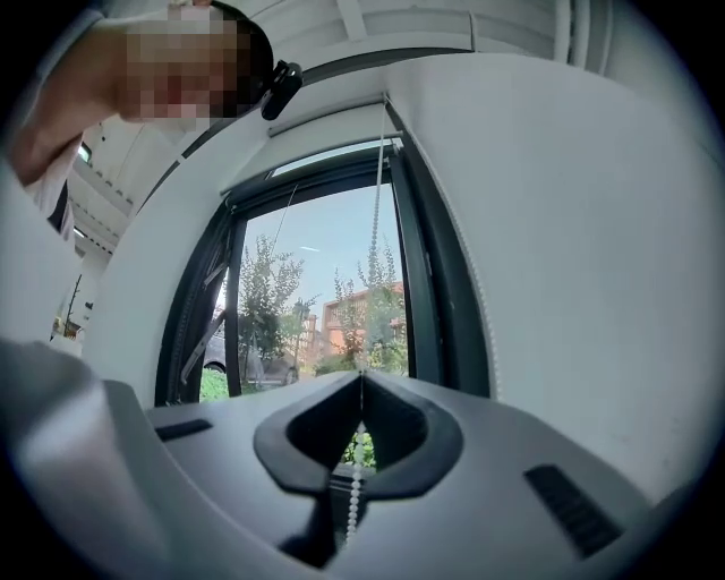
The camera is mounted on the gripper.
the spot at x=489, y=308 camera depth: 16.2 cm
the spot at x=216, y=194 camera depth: 52.0 cm
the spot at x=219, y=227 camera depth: 52.0 cm
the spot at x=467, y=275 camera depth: 20.9 cm
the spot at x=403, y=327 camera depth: 40.6 cm
